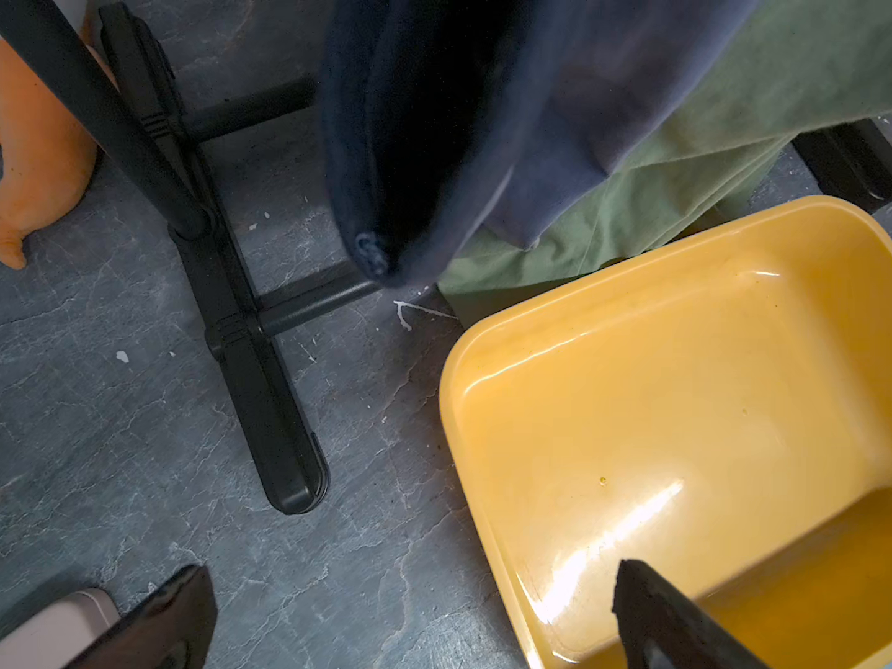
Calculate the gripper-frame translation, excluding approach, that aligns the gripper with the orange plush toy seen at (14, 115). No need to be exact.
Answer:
Slide 264 mm to the left and 97 mm up.
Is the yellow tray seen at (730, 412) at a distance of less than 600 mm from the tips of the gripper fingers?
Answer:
Yes
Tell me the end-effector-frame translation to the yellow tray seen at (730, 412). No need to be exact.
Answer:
The TCP reaches the yellow tray seen at (730, 412) after a tool-frame translation of 248 mm to the right, 96 mm down and 209 mm forward.
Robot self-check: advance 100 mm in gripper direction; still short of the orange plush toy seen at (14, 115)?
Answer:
Yes
